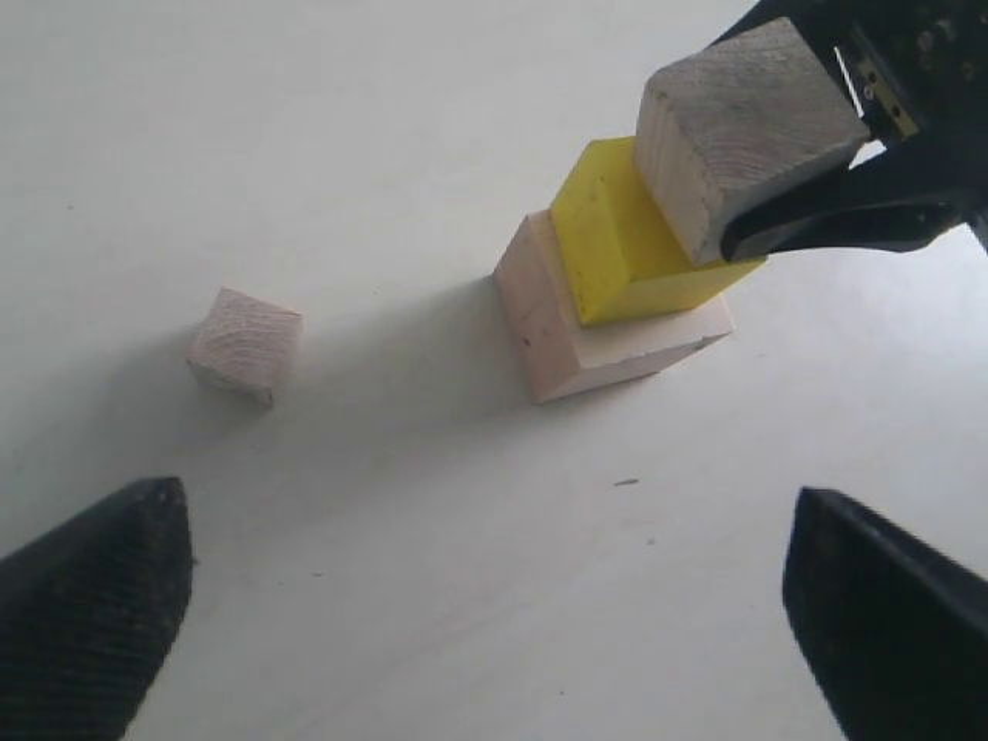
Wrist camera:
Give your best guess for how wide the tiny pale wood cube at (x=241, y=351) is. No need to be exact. ~42 mm.
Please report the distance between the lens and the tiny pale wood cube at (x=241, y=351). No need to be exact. ~344 mm.
